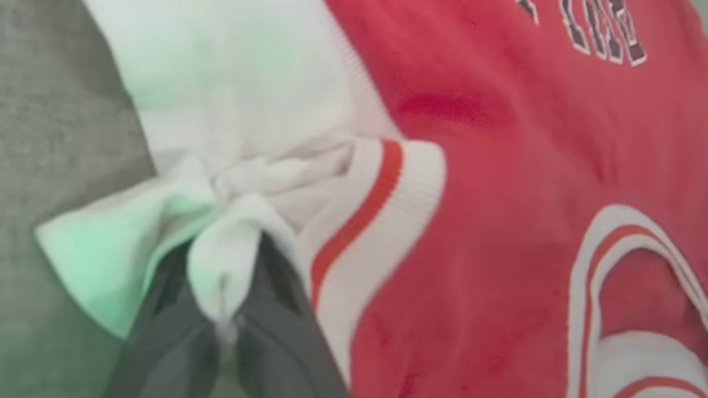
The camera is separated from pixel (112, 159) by 9.2 cm.
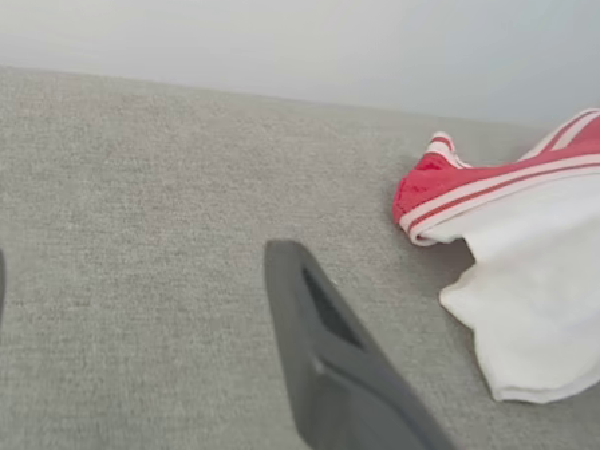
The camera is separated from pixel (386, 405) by 8.0 cm.
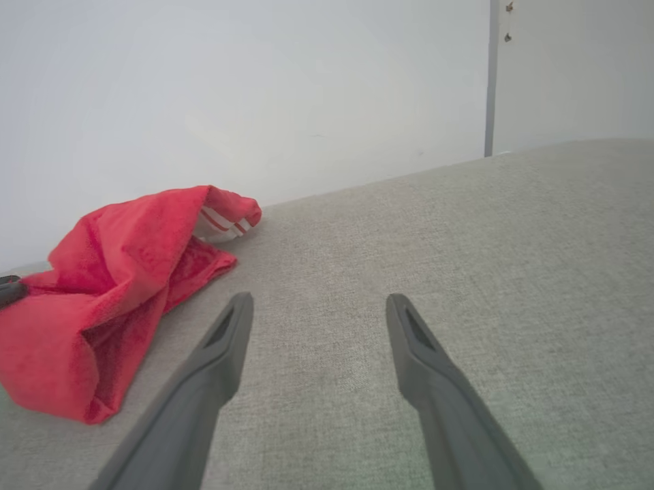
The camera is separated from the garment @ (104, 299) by 17.2 cm.
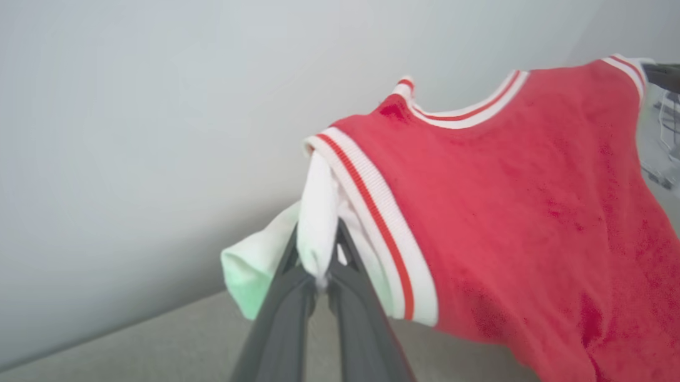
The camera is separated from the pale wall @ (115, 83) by 20.5 cm.
